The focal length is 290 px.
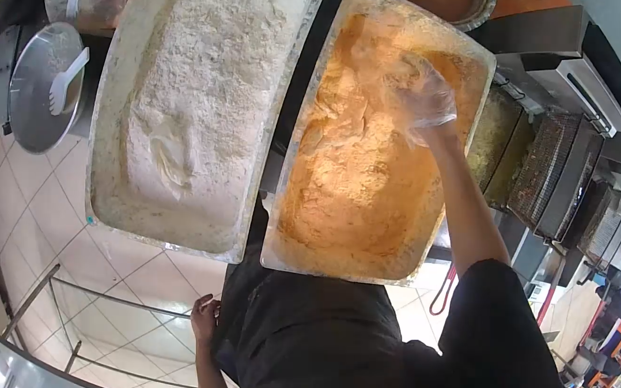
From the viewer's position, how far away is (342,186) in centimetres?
60.9

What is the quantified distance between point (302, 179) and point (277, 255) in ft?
0.552

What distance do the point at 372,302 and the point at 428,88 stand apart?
383mm

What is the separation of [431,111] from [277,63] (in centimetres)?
29.7

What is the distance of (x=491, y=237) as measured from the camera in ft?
1.186

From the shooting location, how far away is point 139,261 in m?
1.349

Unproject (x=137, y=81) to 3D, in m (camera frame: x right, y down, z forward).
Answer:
(-0.331, -0.215, 0.448)

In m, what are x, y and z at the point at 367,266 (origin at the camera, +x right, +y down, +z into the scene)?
(0.116, 0.151, 0.583)

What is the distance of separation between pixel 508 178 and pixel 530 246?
0.843 ft

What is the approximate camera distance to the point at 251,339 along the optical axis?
431 mm

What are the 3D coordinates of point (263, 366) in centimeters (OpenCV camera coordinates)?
(-7.2, 23.4, 34.8)

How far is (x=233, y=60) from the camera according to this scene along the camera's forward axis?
48.7 centimetres

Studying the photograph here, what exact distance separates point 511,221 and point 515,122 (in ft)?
1.061

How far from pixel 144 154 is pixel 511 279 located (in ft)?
2.094

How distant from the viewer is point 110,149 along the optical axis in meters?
0.446

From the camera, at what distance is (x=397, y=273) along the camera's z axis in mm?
579

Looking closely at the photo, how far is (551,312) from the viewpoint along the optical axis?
7.122 feet

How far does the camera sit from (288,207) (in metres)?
0.589
